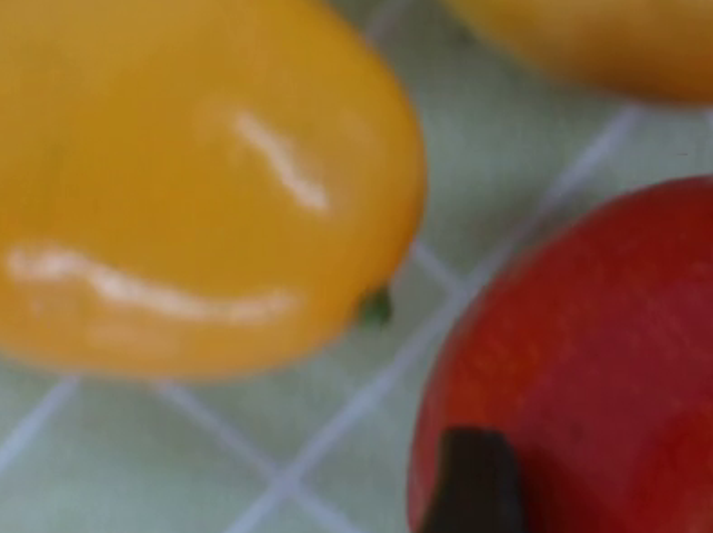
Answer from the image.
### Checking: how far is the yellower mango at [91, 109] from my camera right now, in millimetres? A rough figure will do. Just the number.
127

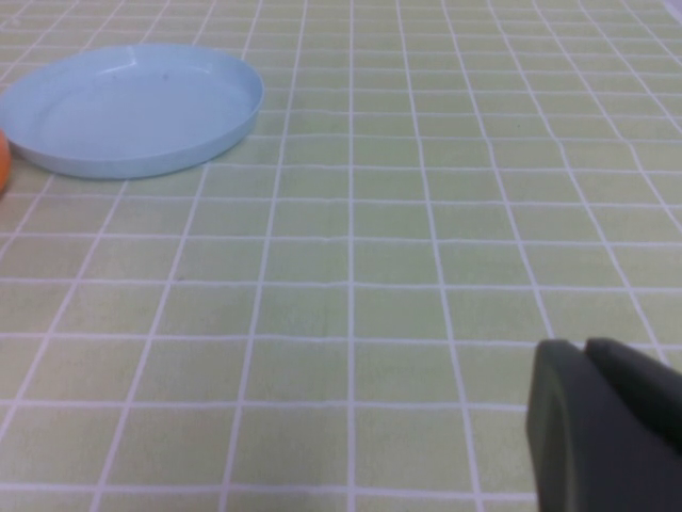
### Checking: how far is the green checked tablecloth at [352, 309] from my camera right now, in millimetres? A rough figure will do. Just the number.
312

